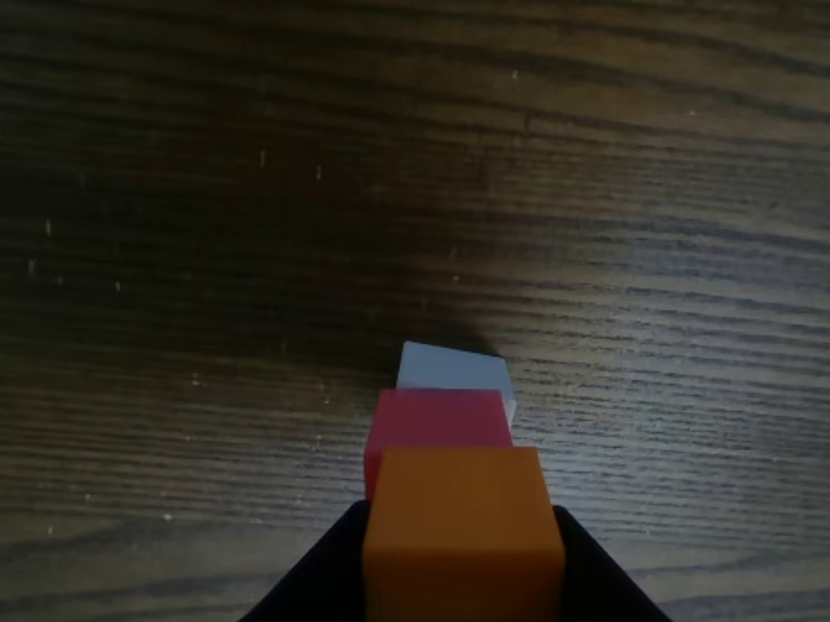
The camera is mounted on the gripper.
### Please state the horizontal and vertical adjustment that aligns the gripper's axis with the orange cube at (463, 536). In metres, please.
Right 0.002 meters; up 0.016 meters.

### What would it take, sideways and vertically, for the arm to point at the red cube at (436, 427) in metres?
Left 0.004 meters; up 0.008 meters.

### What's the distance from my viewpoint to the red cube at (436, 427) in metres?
0.110 meters.

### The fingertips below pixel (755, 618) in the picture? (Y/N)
N.

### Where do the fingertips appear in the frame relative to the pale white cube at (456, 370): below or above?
Below.

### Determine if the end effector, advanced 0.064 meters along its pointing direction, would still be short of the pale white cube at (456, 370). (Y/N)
N.

